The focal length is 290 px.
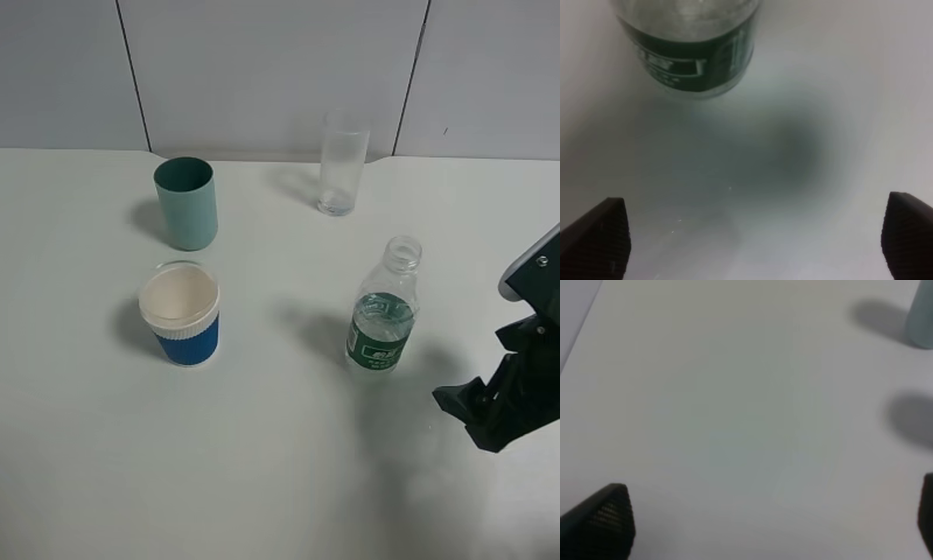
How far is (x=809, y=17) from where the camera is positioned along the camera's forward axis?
0.754ft

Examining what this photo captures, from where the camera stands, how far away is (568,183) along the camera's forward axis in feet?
0.660

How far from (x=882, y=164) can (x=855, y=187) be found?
0.027 m

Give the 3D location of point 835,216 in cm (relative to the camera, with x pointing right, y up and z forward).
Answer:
(6.4, -6.2, 21.0)

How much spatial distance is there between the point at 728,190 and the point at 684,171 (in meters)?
0.034

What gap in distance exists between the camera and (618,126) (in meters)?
0.210

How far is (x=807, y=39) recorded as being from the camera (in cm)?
22.8

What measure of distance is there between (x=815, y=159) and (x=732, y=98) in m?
0.076

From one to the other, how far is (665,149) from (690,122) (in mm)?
26

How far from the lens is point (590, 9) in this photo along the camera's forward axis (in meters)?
0.220

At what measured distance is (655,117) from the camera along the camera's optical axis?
0.213 metres

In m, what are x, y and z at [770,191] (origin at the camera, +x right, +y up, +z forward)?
(0.017, -0.044, 0.210)

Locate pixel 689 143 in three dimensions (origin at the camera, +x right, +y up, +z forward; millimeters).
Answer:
(-41, -10, 211)

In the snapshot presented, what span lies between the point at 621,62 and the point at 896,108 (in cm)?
21.0

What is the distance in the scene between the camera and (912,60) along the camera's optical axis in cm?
23.2

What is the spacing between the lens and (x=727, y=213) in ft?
0.672

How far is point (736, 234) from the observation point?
0.203 m

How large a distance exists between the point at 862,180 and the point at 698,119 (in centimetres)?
12.9
